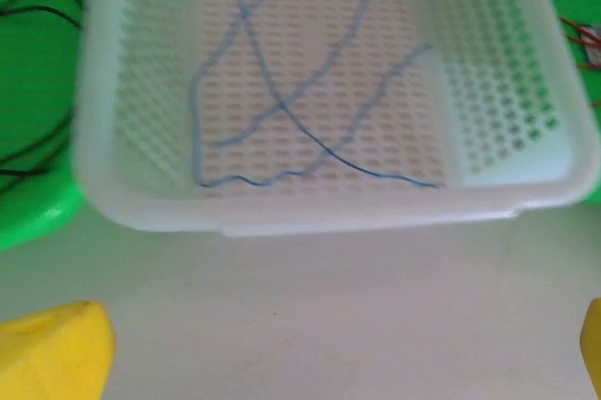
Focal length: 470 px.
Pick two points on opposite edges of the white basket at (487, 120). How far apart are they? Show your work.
True size ≈ 26.5 cm
Edges: (85, 50), (568, 50)
Size in pixels = 568 - 85 = 483 px
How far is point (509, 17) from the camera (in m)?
0.31
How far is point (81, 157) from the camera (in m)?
0.20
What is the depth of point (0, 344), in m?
0.07
